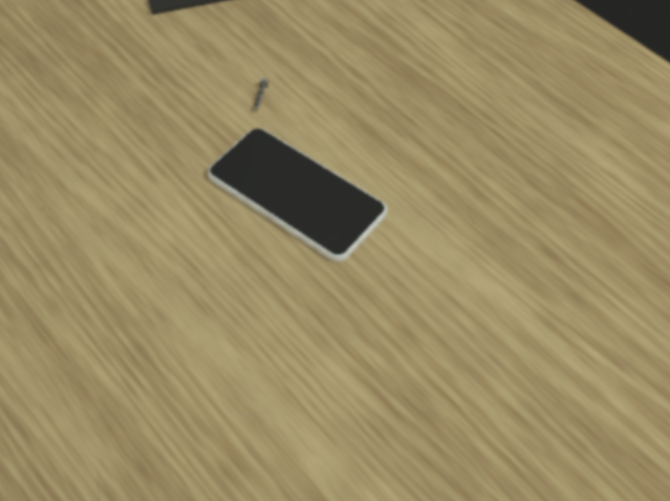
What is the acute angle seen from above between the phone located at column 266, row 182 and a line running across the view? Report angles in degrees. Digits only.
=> 37
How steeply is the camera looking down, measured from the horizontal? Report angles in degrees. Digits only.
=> 55
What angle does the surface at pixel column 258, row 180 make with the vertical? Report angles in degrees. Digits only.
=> 90
